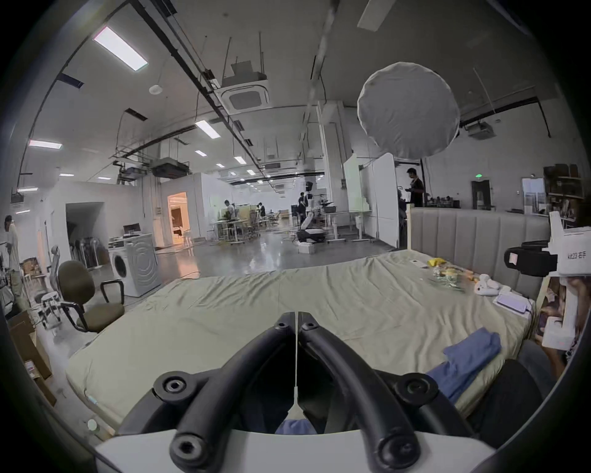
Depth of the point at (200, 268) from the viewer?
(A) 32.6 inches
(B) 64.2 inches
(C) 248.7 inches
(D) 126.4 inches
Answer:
D
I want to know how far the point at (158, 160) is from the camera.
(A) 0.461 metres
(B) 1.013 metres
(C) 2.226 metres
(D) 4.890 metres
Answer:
D
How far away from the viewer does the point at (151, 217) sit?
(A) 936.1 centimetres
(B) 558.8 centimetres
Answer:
B
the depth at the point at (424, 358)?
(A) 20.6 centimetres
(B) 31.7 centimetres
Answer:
B
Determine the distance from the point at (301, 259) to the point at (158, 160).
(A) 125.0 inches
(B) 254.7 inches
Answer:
B
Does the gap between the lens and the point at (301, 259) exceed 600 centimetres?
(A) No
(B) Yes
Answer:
A
